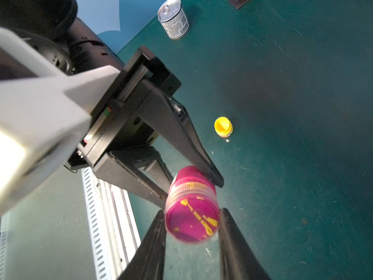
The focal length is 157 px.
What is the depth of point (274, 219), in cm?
25.7
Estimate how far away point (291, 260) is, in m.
0.235
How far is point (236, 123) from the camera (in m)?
0.329
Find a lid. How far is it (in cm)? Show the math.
Pixel: (191, 220)
Opposite edges: (165, 204), (218, 204)
Size in the image = 218 - 165 = 53 px
Actual size ≈ 3.0 cm
Depth = focal length × actual size / size in the image = 157 × 3.0 / 53 = 8.9 cm
